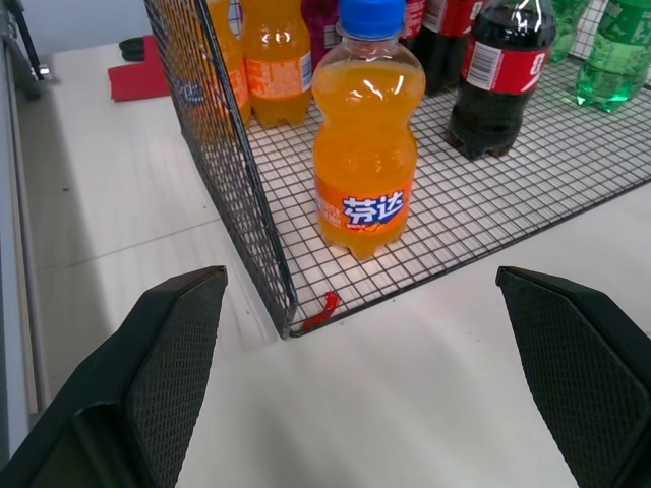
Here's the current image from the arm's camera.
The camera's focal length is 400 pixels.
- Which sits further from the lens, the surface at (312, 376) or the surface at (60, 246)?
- the surface at (60, 246)
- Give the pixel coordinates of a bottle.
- (365, 153)
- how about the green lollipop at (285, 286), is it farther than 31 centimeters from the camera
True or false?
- no green lollipop in this image
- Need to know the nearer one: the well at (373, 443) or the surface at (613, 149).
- no well in view
